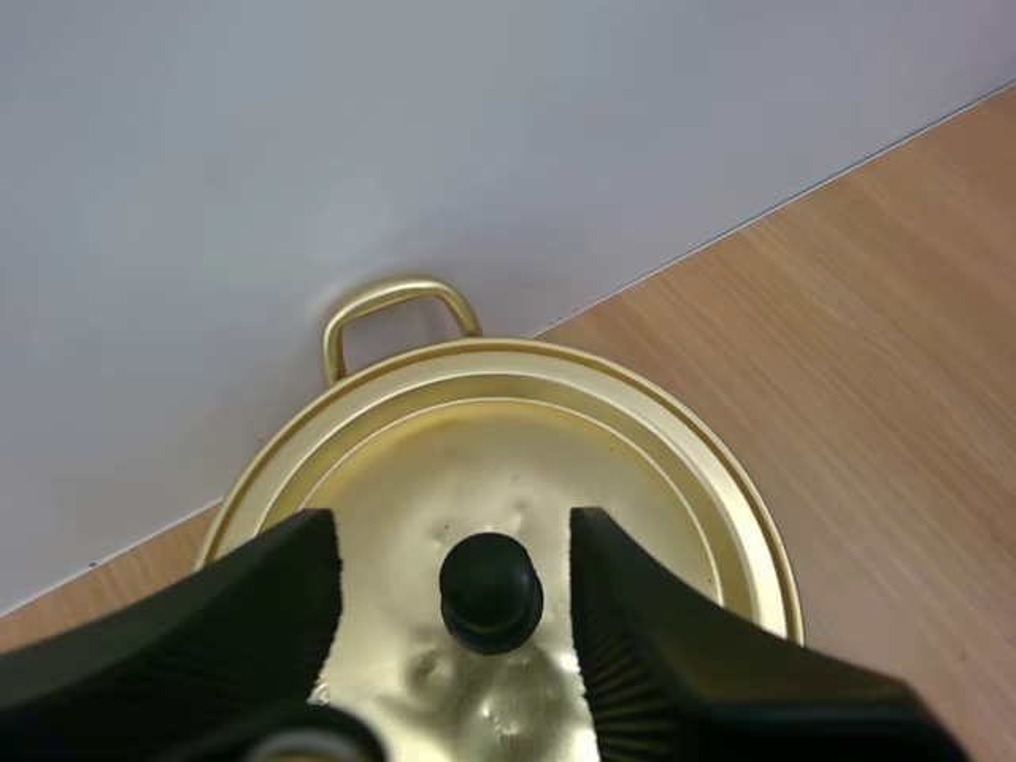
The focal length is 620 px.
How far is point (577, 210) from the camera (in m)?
0.237
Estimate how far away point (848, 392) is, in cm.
28.9
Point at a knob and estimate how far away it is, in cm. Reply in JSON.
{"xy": [489, 592], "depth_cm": 14.8}
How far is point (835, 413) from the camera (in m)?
0.283
